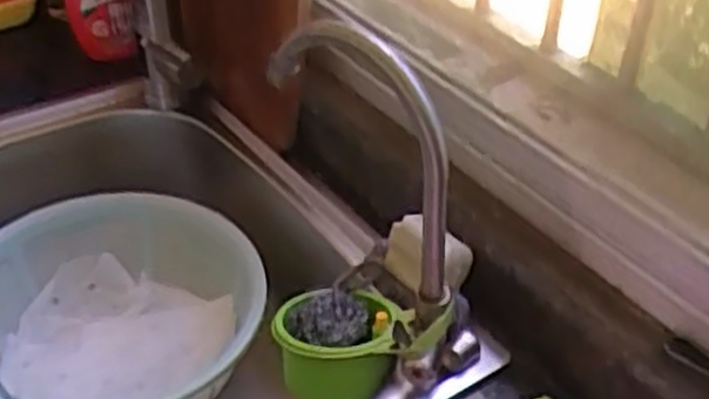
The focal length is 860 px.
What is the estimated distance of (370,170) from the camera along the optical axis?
85.7cm

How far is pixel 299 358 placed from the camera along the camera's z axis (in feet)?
2.244

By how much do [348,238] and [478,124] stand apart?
19.0 cm

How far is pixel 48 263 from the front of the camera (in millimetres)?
977

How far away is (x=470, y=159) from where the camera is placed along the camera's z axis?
74.5cm

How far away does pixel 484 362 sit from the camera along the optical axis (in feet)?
2.296

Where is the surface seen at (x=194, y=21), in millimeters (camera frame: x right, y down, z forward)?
(-207, -230, 1132)

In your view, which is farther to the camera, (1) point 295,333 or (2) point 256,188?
(2) point 256,188

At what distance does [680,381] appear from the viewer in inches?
23.41

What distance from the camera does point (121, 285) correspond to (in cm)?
99.3

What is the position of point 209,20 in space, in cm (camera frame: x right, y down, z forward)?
(-17.8, -22.1, 107.9)

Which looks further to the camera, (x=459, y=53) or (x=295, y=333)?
(x=459, y=53)

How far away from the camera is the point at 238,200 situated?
0.971 metres

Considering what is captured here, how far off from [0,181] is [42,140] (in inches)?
3.11

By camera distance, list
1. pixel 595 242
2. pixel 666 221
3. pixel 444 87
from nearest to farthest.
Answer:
pixel 666 221
pixel 595 242
pixel 444 87

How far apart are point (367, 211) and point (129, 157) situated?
0.334 metres

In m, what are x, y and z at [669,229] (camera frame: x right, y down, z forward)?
(0.223, 0.021, 0.601)

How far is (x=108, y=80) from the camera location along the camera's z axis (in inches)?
41.09

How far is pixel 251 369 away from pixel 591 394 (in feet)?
1.193

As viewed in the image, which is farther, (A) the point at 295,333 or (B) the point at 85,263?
(B) the point at 85,263

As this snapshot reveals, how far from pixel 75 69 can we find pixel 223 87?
18.3cm

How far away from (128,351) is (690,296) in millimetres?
574

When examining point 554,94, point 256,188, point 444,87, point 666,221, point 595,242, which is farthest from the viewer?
point 256,188
